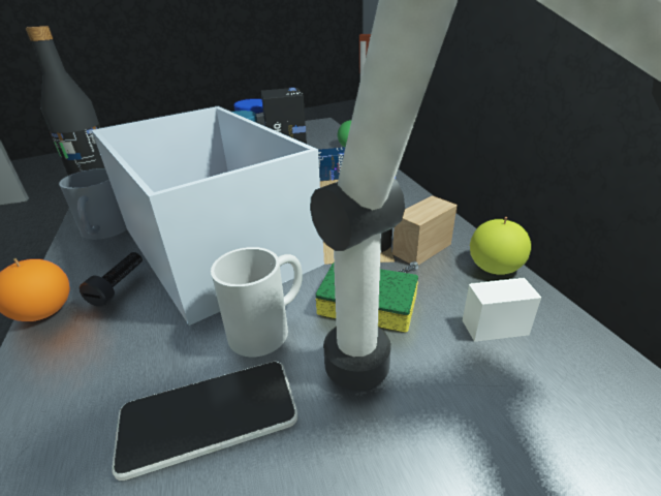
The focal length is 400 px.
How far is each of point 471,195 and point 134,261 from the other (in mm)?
835

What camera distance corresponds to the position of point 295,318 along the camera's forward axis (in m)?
0.484

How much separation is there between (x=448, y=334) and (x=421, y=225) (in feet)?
0.490

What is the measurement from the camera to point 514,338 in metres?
0.444

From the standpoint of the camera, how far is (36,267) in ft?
1.564

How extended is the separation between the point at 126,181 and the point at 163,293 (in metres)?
0.153

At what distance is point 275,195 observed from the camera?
476 millimetres

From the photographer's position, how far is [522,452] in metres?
0.337

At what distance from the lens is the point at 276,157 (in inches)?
22.34

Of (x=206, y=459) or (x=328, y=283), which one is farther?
(x=328, y=283)

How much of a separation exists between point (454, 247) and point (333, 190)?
365 mm

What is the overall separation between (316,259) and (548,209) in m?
0.545

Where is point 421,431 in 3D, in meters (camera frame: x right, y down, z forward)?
(0.081, 0.163, 0.355)

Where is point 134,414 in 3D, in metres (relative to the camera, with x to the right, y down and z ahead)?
(-0.181, 0.154, 0.371)

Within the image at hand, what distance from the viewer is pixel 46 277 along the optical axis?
0.476 metres

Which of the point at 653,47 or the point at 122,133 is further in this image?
the point at 122,133

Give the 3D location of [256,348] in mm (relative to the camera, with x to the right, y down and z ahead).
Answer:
(-79, 108, 429)

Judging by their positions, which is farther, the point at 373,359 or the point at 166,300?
the point at 166,300

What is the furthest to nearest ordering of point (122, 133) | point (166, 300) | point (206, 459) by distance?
point (122, 133), point (166, 300), point (206, 459)

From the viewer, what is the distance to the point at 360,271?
330mm

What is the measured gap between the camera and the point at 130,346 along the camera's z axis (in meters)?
0.455

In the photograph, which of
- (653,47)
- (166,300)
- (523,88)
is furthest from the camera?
(523,88)

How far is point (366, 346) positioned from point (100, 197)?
50.1cm
